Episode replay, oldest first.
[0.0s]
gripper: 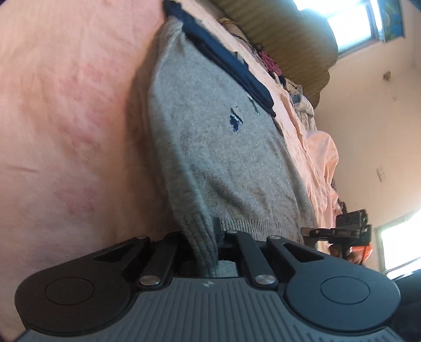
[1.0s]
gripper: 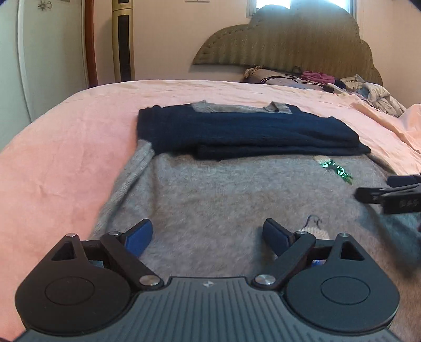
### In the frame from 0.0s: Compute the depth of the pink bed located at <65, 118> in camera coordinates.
Approximately 9.8 centimetres.

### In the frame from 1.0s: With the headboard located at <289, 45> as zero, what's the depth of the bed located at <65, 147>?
Approximately -91.2 centimetres.

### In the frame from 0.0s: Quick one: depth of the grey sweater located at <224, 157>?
Approximately 22.0 centimetres.

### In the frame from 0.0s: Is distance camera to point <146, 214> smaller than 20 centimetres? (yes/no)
Yes.

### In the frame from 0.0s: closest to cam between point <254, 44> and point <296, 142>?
Point <296, 142>.

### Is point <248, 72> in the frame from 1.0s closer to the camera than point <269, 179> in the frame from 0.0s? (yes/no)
No.

